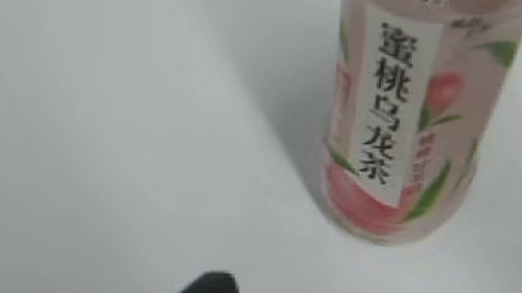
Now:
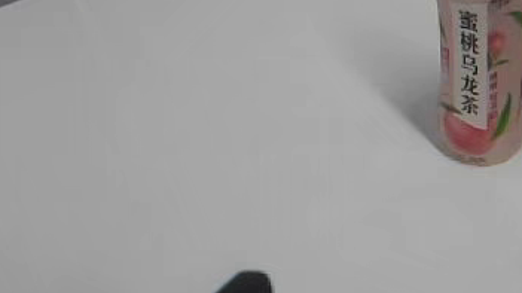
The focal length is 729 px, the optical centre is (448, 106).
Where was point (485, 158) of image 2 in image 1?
[385, 238]
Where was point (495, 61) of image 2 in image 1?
[436, 118]
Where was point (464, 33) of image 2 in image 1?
[386, 62]
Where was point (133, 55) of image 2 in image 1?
out of view
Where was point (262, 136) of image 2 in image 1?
[9, 113]
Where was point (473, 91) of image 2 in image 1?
[385, 152]
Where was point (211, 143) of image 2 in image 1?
out of view
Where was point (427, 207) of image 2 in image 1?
out of view
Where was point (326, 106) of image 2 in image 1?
[139, 75]
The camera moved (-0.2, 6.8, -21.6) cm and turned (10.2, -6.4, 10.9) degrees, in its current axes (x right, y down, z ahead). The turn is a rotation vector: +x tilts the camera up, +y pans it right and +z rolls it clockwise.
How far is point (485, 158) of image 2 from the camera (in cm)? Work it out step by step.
In image 1: (385, 238)
Lens distortion: small
Without the rotation = (385, 238) rotated by (-10.2, 6.4, -10.9) degrees = (505, 379)
Disparity in y = 379 - 158 = 221 px
Pixels from centre = 379 - 106 = 273 px
Depth = (focal length * move down - pixels from centre * move ahead) / disparity = (729 * 6.8 - 273 * (-21.6)) / 221 = (4957.2 - (-5896.8)) / 221 = 10854 / 221 = 49.1 cm
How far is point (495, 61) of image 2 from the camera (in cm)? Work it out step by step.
In image 1: (436, 118)
Lens distortion: small
Without the rotation = (436, 118) rotated by (-10.2, 6.4, -10.9) degrees = (533, 244)
Disparity in y = 244 - 61 = 183 px
Pixels from centre = 244 - 106 = 138 px
Depth = (focal length * move down - pixels from centre * move ahead) / disparity = (729 * 6.8 - 138 * (-21.6)) / 183 = (4957.2 - (-2980.8)) / 183 = 7938 / 183 = 43.4 cm
